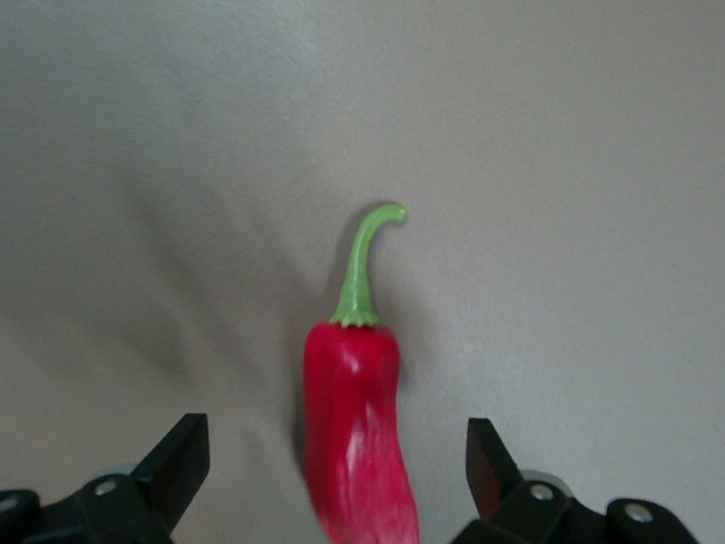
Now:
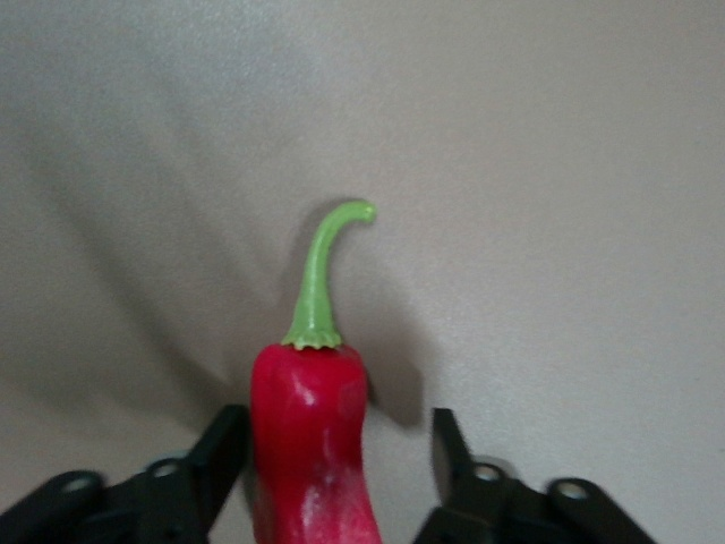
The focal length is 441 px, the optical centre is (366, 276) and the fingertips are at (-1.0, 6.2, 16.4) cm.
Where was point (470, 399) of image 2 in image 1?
[487, 375]
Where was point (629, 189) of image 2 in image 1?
[630, 193]
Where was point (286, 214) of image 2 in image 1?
[332, 215]
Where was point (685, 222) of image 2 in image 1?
[682, 222]
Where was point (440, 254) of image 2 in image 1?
[461, 249]
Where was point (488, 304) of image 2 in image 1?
[503, 292]
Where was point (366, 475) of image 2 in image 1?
[399, 429]
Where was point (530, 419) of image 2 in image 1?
[539, 393]
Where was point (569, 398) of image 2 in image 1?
[575, 376]
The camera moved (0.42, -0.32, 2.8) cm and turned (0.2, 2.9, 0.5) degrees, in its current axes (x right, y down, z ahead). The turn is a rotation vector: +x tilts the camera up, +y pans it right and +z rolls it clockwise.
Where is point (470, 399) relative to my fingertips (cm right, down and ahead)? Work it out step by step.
Same point in image 1: (487, 375)
Lens distortion: small
Without the rotation = (487, 375) rotated by (-0.2, -2.9, -0.5) degrees = (464, 374)
Parallax in y = 374 - 399 = -25 px
Pixels from centre = 374 - 276 = 98 px
Depth = (focal length * move down - pixels from centre * move ahead) / parallax = (441 * (-0.32) - 98 * 2.8) / (-25) = (-141.12 - 274.4) / (-25) = -415.52 / (-25) = 16.6 cm
Right of the camera = (x - centre x) * depth / focal length = (470 - 366) * 16.6 / 441 = 3.9 cm
Down from the camera = (y - centre y) * depth / focal length = (399 - 276) * 16.6 / 441 = 4.6 cm
From the fingertips = (right, down, depth) - fingertips = (3.9, 4.6, 16.6) - (-1.0, 6.2, 16.4) = (4.9, -1.6, 0.2) cm
Would the fingertips close on that exact spot? no
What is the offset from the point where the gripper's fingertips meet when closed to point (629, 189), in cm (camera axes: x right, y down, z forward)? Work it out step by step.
Same point in image 1: (630, 193)
Lens distortion: small
Without the rotation = (630, 193) rotated by (-0.2, -2.9, -0.5) degrees = (600, 195)
Parallax in x = 600 - 629 = -29 px
Pixels from centre = 600 - 366 = 234 px
Depth = (focal length * move right - pixels from centre * move ahead) / parallax = (441 * 0.42 - 234 * 2.8) / (-29) = (185.22 - 655.2) / (-29) = -469.98 / (-29) = 16.2 cm
Right of the camera = (x - centre x) * depth / focal length = (629 - 366) * 16.2 / 441 = 9.7 cm
Down from the camera = (y - centre y) * depth / focal length = (189 - 276) * 16.2 / 441 = -3.2 cm
From the fingertips = (right, down, depth) - fingertips = (9.7, -3.2, 16.2) - (-1.0, 6.2, 16.4) = (10.7, -9.4, -0.2) cm
Would the fingertips close on that exact spot? no
